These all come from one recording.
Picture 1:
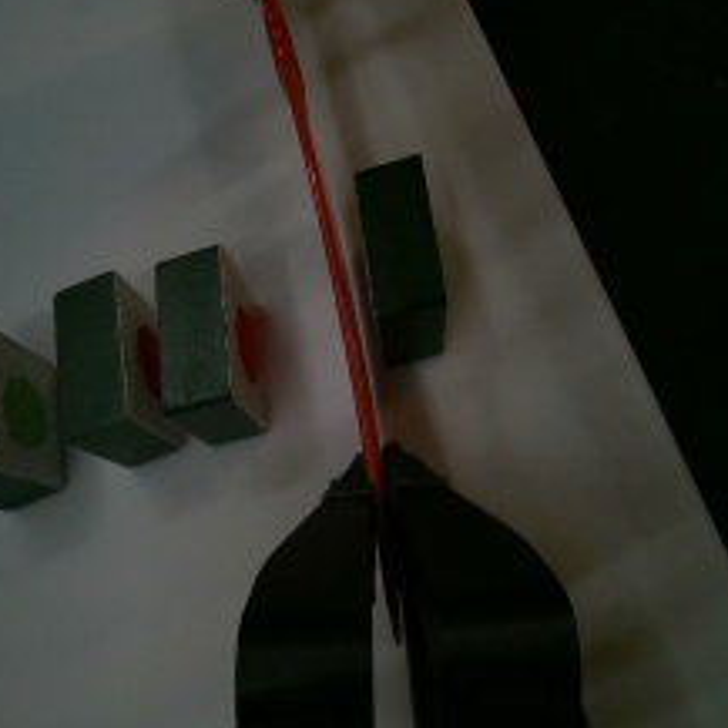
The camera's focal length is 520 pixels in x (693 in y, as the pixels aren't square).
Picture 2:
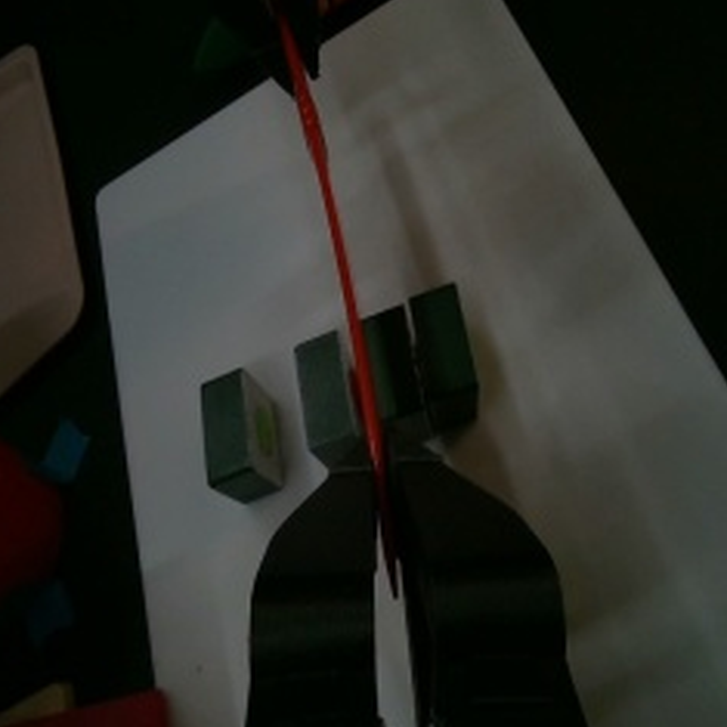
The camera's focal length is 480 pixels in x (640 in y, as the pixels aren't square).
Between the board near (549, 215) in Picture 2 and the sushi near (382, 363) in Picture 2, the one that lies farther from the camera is the board.
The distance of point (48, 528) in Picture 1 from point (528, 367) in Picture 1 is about 15.5 cm.
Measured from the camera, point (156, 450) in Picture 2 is 23.6 cm away.
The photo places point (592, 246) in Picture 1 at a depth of 16.0 cm.
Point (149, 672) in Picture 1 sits 14.6 cm from the camera.
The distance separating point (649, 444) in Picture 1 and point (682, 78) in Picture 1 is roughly 9.5 cm.
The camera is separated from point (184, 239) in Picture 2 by 27.6 cm.
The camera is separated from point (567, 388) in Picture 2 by 19.4 cm.
